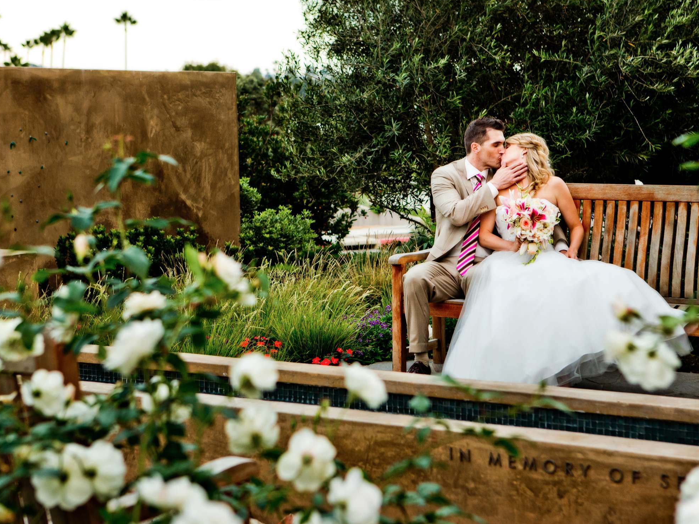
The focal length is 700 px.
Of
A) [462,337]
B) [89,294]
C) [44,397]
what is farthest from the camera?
[89,294]

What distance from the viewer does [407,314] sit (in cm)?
399

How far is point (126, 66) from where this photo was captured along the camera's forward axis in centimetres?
988

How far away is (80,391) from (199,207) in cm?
652

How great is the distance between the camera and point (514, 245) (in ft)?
13.6

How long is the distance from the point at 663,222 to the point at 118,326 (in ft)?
11.9

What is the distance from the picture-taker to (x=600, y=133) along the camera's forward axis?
6298 millimetres

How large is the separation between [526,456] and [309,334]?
2401 millimetres

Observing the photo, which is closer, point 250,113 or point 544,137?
point 544,137

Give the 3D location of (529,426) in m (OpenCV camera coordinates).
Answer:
(0.65, 0.59, 2.51)

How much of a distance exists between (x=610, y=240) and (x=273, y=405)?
2.62m

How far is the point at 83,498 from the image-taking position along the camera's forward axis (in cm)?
123

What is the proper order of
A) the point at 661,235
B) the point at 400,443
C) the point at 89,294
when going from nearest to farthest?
the point at 400,443 → the point at 661,235 → the point at 89,294

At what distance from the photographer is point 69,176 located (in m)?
7.50

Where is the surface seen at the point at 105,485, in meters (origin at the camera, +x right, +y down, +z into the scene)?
(-0.43, 0.39, 1.22)

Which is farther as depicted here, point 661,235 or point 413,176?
point 413,176

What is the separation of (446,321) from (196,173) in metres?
3.94

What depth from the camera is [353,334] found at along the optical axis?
4.56m

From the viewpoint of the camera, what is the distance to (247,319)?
4.53 metres

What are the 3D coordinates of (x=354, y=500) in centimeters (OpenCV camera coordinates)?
(1, 38, 113)

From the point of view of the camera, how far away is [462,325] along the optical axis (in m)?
3.74

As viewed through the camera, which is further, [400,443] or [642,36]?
[642,36]

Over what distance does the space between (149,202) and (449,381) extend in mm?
6769
